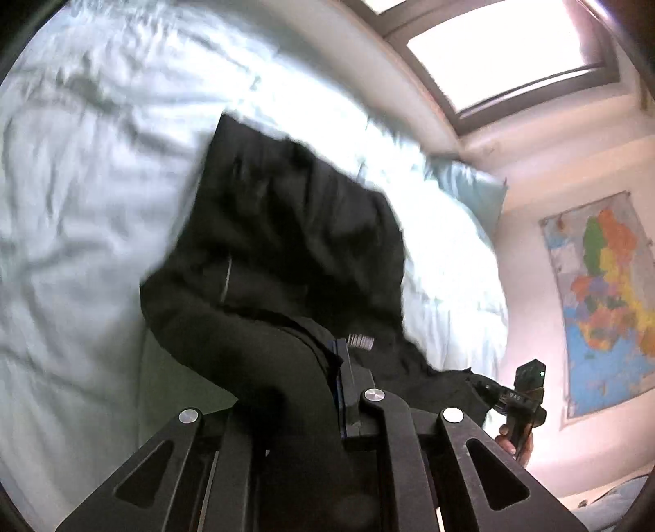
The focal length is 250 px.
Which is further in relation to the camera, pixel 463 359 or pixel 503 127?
pixel 503 127

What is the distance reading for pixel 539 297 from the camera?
741 mm

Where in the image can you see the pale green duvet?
[81,205]

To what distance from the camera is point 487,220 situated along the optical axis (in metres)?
0.872

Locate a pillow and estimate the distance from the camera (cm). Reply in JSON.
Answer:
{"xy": [471, 192], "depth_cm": 83.8}

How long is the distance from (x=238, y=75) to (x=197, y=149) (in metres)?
0.214

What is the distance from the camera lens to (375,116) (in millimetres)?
704

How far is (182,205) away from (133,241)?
7.1 cm

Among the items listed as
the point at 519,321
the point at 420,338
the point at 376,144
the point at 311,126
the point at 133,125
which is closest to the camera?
the point at 133,125

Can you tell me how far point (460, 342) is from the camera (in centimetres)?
62.5

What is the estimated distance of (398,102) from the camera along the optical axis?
694 mm

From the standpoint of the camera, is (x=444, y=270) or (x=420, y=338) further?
(x=444, y=270)

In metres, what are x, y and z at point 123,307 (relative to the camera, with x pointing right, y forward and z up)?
(-0.168, 0.163, -0.025)

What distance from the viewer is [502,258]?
2.978ft

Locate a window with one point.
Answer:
(511, 52)

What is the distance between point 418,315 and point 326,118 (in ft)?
1.711

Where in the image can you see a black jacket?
(286, 245)

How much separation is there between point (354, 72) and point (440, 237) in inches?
24.04

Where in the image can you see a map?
(606, 302)

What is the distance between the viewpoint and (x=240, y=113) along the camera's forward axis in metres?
0.317

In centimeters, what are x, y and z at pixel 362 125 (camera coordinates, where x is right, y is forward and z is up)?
(11.0, 63.3, 44.5)

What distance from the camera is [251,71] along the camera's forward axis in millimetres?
352
